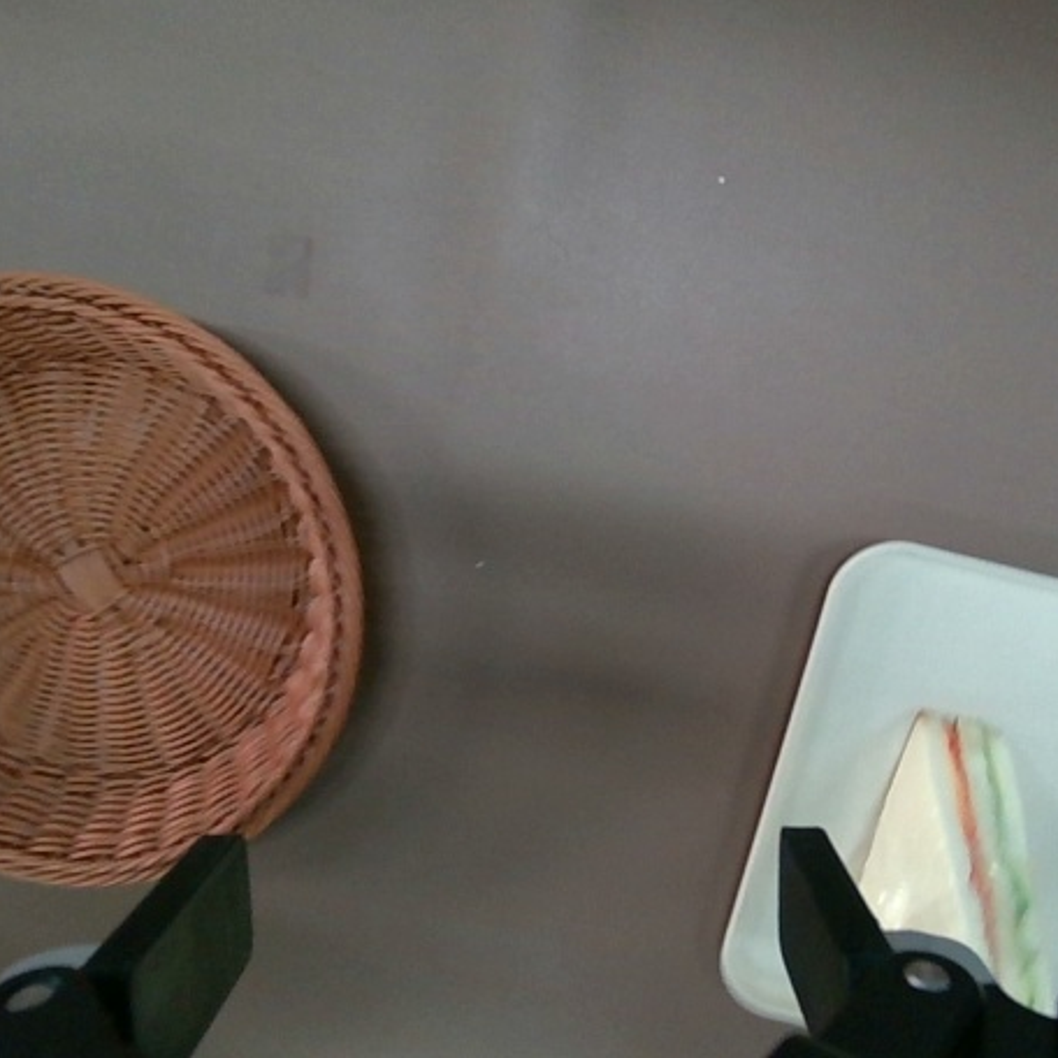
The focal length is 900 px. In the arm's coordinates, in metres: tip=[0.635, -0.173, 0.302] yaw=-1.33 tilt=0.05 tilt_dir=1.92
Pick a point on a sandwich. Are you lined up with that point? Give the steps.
Sandwich: at (966, 838)
Where the gripper would land: (576, 517)
Gap right in the picture ≈ 0.186 m
Gap up in the picture ≈ -0.145 m
Picture right, in the arm's axes = (cos(yaw), sin(yaw)) = (cos(-1.33), sin(-1.33)) = (0.238, -0.971)
Picture up, in the arm's axes = (-sin(yaw), cos(yaw)) = (0.971, 0.238)
Move = gap right · picture right + gap up · picture up = 0.186 · (0.238, -0.971) + (-0.145) · (0.971, 0.238) = (-0.097, -0.215) m
Target = tip + move = (0.635, -0.173) + (-0.097, -0.215) = (0.538, -0.388) m
Length of the move = √((-0.097)² + (-0.215)²) = 0.236 m
Lined up (within 0.02 m)? 0.236 ≥ 0.02, so no
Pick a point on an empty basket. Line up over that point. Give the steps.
Empty basket: at (73, 571)
Where the gripper would land: (576, 517)
Gap right in the picture ≈ -0.258 m
Gap up in the picture ≈ -0.026 m
Picture right, in the arm's axes = (cos(yaw), sin(yaw)) = (cos(-1.33), sin(-1.33)) = (0.238, -0.971)
Picture up, in the arm's axes = (-sin(yaw), cos(yaw)) = (0.971, 0.238)
Move = gap right · picture right + gap up · picture up = -0.258 · (0.238, -0.971) + (-0.026) · (0.971, 0.238) = (-0.087, 0.244) m
Target = tip + move = (0.635, -0.173) + (-0.087, 0.244) = (0.548, 0.071) m
Length of the move = √((-0.087)² + 0.244²) = 0.259 m
Lined up to begin with (within 0.02 m)? 0.259 ≥ 0.02, so no
